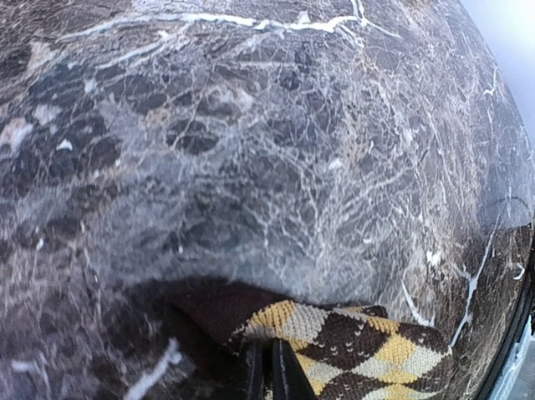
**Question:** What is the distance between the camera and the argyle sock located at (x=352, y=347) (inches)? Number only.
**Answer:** 3.6

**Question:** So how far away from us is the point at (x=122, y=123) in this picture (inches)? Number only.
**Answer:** 3.7

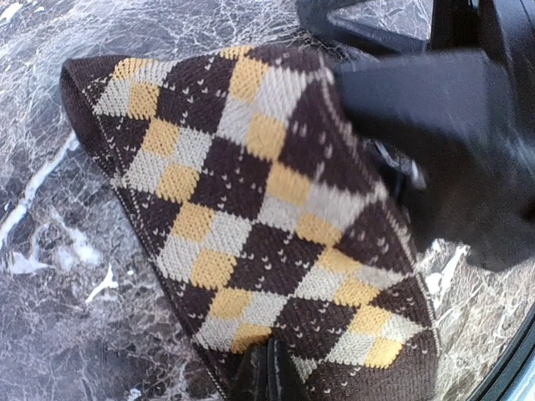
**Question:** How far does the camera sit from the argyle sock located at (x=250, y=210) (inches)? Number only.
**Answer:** 3.6

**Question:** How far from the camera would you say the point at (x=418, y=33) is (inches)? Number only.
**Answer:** 5.2

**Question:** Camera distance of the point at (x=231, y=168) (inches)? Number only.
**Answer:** 3.4

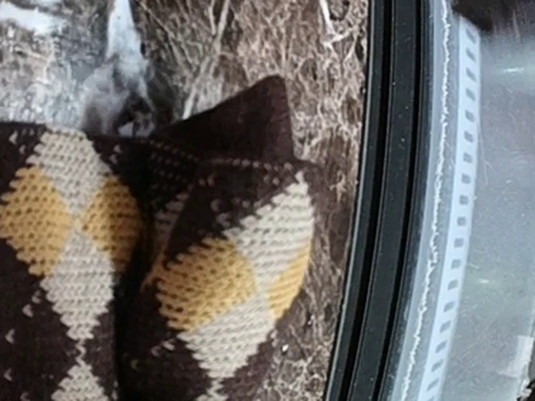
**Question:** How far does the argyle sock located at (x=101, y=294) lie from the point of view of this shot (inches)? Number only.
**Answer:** 2.8

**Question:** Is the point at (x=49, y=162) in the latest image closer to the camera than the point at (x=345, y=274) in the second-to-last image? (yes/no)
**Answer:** yes

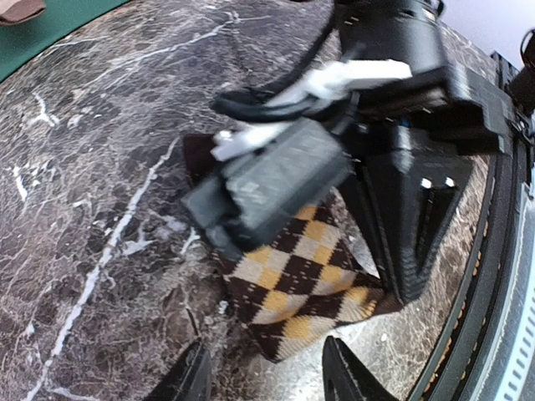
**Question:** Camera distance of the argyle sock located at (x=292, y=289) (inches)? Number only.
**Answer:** 6.2

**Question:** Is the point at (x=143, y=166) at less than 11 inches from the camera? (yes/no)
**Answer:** yes

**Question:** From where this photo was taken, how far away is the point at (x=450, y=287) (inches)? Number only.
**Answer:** 7.1

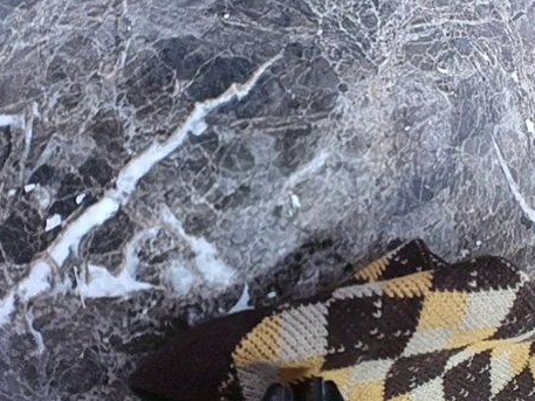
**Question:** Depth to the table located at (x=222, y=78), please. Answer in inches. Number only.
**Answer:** 4.6

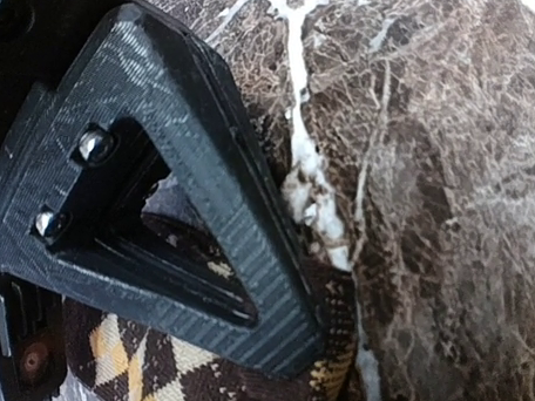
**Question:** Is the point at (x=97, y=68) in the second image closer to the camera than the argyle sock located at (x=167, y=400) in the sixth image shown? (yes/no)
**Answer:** yes

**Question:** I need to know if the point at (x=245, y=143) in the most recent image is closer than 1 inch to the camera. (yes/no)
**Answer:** no

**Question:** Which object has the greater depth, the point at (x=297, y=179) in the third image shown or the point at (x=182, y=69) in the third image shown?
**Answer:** point at (x=182, y=69) in the third image shown

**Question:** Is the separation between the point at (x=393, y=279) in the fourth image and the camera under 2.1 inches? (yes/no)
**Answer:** no

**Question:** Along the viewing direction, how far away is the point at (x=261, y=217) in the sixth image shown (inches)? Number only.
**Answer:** 3.0

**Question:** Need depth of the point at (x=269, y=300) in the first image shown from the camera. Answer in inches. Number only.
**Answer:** 3.7

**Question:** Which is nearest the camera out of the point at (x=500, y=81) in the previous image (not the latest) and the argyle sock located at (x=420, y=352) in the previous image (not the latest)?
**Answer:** argyle sock located at (x=420, y=352) in the previous image (not the latest)

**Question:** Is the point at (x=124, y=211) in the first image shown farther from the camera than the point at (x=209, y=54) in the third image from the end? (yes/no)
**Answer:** no

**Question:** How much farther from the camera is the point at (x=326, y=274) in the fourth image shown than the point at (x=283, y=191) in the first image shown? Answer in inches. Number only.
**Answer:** 1.8

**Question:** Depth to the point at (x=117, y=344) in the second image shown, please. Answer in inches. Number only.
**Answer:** 3.5

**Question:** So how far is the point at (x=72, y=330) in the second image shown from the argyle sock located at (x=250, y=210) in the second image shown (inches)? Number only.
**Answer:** 3.2

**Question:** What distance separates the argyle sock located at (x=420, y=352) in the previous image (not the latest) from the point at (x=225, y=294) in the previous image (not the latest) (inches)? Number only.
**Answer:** 2.5

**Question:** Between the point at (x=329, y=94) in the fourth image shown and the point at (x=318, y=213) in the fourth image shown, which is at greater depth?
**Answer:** point at (x=318, y=213) in the fourth image shown

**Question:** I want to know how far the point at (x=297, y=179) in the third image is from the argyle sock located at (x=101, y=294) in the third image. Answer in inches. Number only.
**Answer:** 1.4

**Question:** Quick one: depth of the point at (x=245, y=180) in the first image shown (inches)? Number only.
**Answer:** 4.4

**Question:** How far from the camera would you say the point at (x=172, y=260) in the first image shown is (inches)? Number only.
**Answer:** 3.7

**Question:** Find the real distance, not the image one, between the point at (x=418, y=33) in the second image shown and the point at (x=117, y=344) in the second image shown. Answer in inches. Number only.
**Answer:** 8.6

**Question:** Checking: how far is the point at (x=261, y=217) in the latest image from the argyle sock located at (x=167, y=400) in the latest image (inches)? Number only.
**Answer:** 3.2

